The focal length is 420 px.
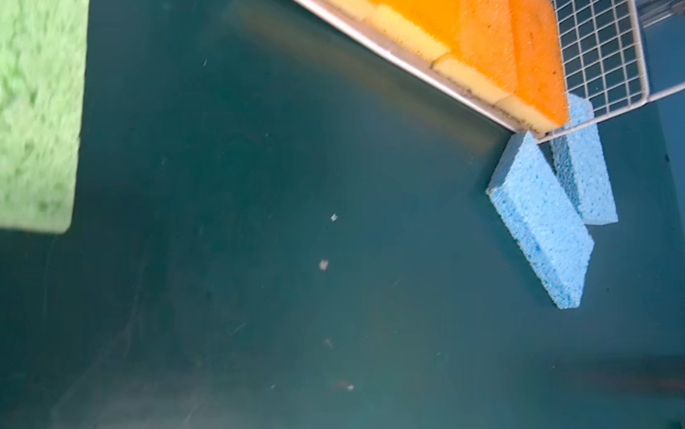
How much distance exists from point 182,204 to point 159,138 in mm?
30

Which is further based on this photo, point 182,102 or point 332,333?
point 332,333

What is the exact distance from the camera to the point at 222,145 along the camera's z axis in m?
0.202

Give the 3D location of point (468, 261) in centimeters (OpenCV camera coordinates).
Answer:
(8.2, 3.2, 32.6)

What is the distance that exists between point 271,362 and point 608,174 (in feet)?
1.521

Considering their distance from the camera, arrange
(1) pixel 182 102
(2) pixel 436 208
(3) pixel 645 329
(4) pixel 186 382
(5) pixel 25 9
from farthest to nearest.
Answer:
(3) pixel 645 329 → (2) pixel 436 208 → (1) pixel 182 102 → (4) pixel 186 382 → (5) pixel 25 9

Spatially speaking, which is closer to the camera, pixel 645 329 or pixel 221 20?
pixel 221 20

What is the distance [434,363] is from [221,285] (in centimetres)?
15.3

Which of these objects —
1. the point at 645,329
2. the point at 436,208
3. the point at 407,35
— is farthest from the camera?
the point at 645,329

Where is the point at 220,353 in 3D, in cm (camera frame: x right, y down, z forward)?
(-5.5, 5.9, 18.0)

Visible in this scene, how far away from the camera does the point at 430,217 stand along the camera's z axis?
0.305 m

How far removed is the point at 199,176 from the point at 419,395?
176 millimetres

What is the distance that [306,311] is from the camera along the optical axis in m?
0.218

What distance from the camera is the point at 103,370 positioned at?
0.471ft

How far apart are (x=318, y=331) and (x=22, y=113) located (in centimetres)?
16.4

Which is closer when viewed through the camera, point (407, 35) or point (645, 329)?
point (407, 35)

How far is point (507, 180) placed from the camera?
1.170 feet

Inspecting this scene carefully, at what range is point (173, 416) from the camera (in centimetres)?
16.0

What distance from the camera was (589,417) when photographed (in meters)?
0.398

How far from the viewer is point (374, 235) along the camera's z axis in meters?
0.265

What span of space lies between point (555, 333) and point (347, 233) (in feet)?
0.742

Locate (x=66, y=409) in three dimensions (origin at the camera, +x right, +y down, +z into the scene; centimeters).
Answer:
(-10.0, 6.7, 13.2)

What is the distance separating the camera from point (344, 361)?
9.03 inches
